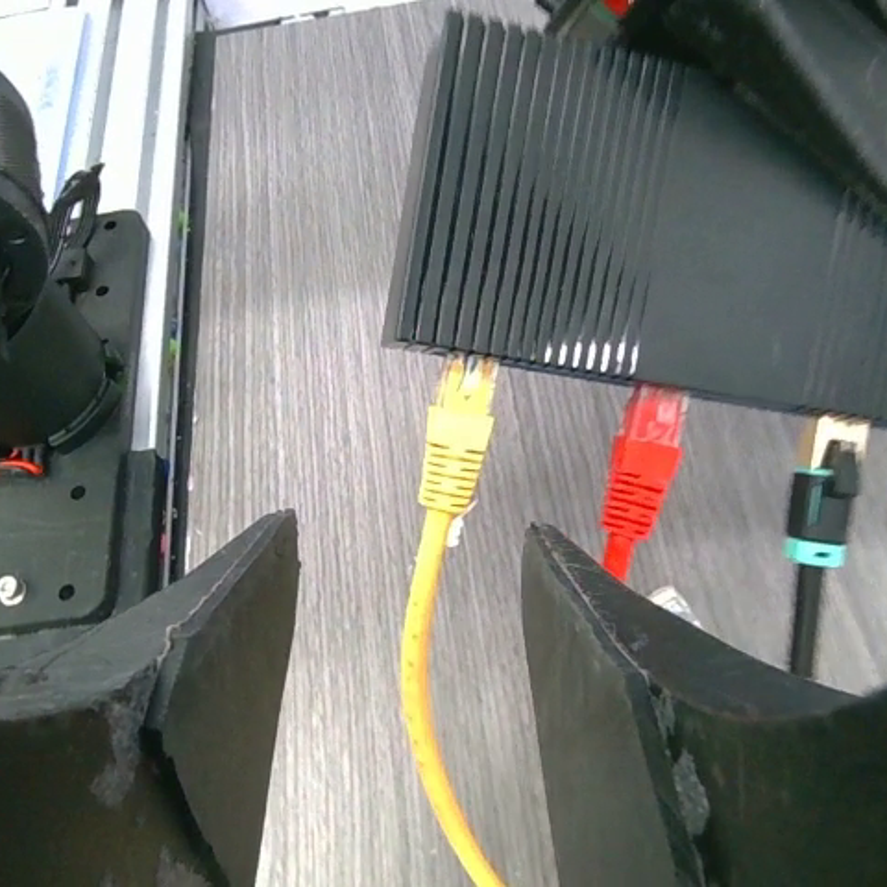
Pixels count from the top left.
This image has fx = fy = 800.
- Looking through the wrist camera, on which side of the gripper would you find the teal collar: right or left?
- right
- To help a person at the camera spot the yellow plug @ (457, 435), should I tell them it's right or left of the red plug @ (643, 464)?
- left
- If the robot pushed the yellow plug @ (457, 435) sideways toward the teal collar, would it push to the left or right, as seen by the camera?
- right
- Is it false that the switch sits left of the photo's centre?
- yes
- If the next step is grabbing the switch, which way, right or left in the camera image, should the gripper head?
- right
